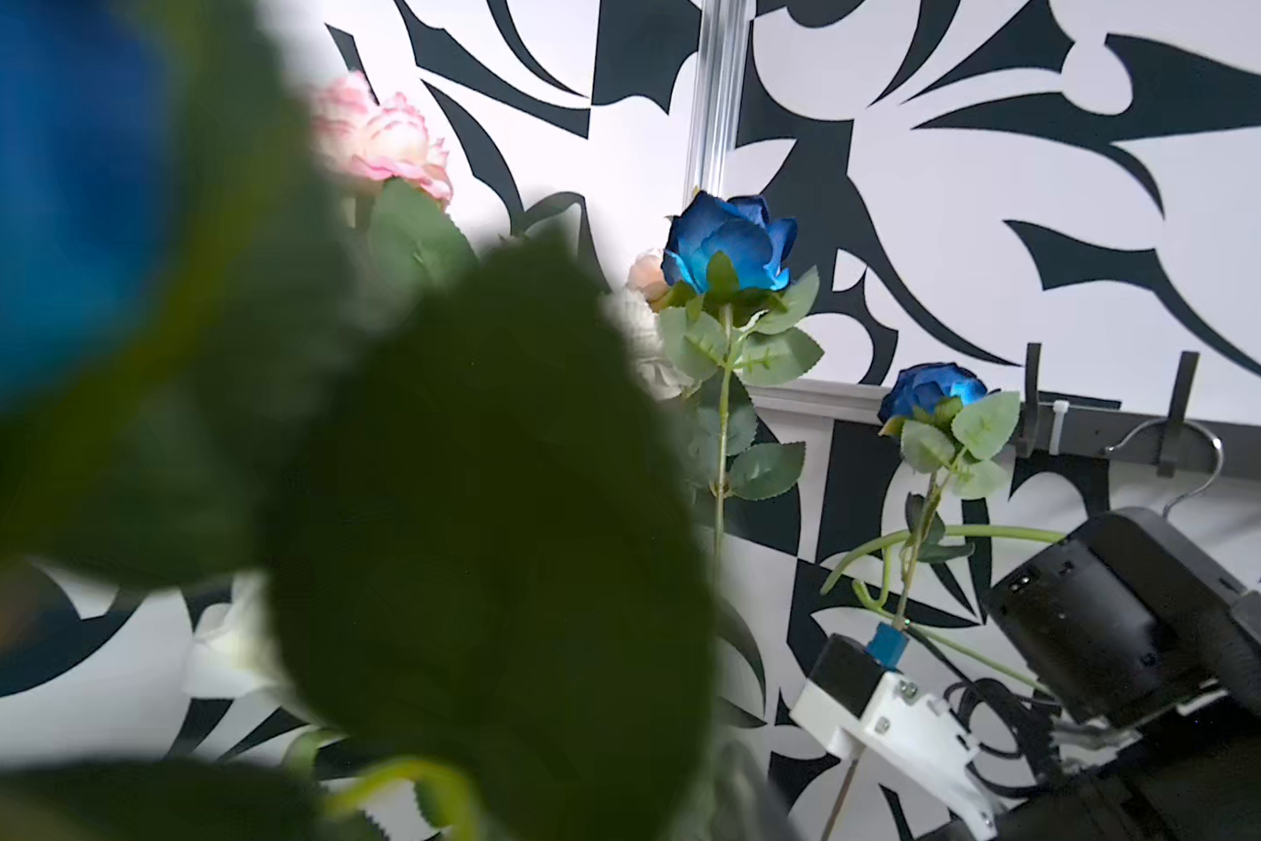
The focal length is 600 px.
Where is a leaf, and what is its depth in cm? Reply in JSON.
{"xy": [987, 422], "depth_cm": 37.7}
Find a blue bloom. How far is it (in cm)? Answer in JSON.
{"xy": [732, 226], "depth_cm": 28.4}
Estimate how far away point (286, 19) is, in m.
0.354
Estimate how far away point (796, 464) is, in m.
0.299
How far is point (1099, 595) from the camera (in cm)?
21.9
